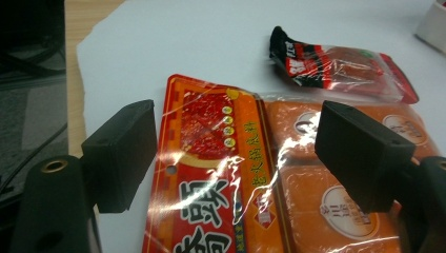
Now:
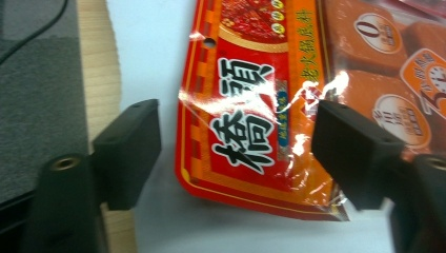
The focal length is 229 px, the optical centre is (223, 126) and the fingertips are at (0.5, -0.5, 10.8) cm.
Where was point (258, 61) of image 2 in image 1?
[213, 178]
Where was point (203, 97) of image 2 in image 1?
[166, 225]
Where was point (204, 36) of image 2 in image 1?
[166, 164]
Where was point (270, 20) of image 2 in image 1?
[223, 136]
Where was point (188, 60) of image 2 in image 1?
[153, 192]
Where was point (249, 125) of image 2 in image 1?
[209, 244]
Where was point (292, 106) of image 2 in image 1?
[246, 215]
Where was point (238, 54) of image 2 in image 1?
[196, 175]
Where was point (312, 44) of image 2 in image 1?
[259, 152]
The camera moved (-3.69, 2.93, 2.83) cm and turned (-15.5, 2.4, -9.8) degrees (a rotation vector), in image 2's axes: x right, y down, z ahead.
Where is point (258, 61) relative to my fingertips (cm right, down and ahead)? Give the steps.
Match in image 1: (213, 178)
Lens distortion: small
With the camera's turn undone = (213, 178) rotated by (15.5, -2.4, 9.8) degrees = (200, 112)
Shift in x = 200 − 258 = -58 px
Pixels from centre = 200 − 223 = -23 px
Depth = (focal length × move right − pixels from centre × move ahead) / shift = (229 × (-3.69) − (-23) × 2.83) / (-58) = (-845.01 − (-65.09)) / (-58) = -779.92 / (-58) = 13.4 cm
Right of the camera = (x − centre x) × depth / focal length = (258 − 223) × 13.4 / 229 = 2.0 cm
Down from the camera = (y − centre y) × depth / focal length = (61 − 126) × 13.4 / 229 = -3.8 cm
From the fingertips = (right, down, depth) − fingertips = (2.0, -3.8, 13.4) − (0.5, -0.5, 10.8) = (1.5, -3.3, 2.6) cm
If I closed now, would that point be between the fingertips? no
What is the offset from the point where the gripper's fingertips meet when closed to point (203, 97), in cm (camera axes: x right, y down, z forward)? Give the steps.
Match in image 1: (166, 225)
Lens distortion: small
With the camera's turn undone = (166, 225) rotated by (15.5, -2.4, 9.8) degrees = (150, 148)
Shift in x = 150 − 203 = -53 px
Pixels from centre = 150 − 223 = -73 px
Depth = (focal length × move right − pixels from centre × move ahead) / shift = (229 × (-3.69) − (-73) × 2.83) / (-53) = (-845.01 − (-206.59)) / (-53) = -638.42 / (-53) = 12.0 cm
Right of the camera = (x − centre x) × depth / focal length = (203 − 223) × 12.0 / 229 = -1.0 cm
Down from the camera = (y − centre y) × depth / focal length = (97 − 126) × 12.0 / 229 = -1.5 cm
From the fingertips = (right, down, depth) − fingertips = (-1.0, -1.5, 12.0) − (0.5, -0.5, 10.8) = (-1.5, -1.0, 1.2) cm
If I closed now, would that point be between the fingertips? maybe
